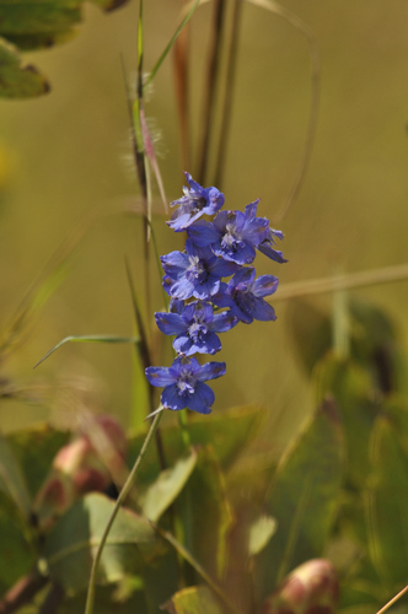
Calculate the distance from the purple flower at (196, 328) to the flower cluster at (210, 289). (in mm) Reply in plain English.
Answer: Around 12 millimeters, point to point.
The blurred green leaf at (302, 499) or the grass blade at (91, 340): which one is farther away from the camera? Reply in plain English.
Answer: It would be the blurred green leaf.
How much length does the purple flower at (196, 328) have, in mm? Reply in plain English.
Answer: I'd put the purple flower at (196, 328) at 22 millimeters.
Depth of the purple flower at (196, 328) from the viewer, in mm? Reply in plain English.
Answer: Roughly 280 millimeters from the viewpoint.
